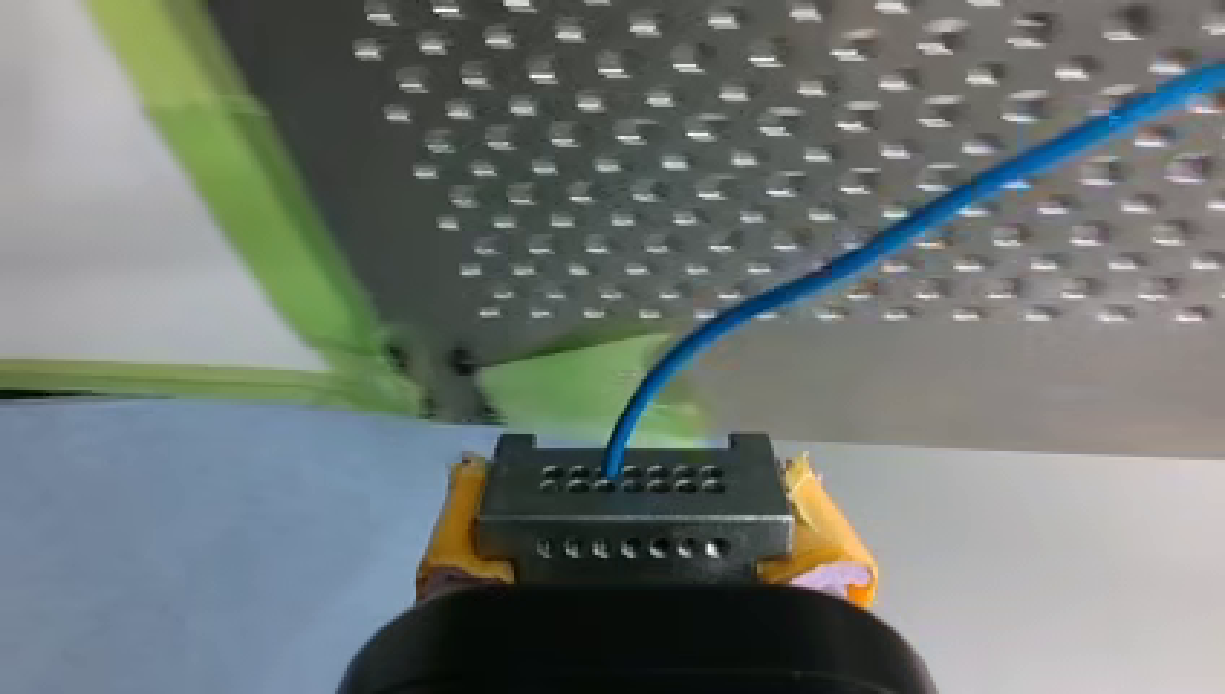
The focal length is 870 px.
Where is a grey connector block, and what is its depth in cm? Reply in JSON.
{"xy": [637, 501], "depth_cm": 11.3}
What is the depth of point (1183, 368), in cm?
26.7
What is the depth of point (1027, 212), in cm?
23.9
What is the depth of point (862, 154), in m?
0.237
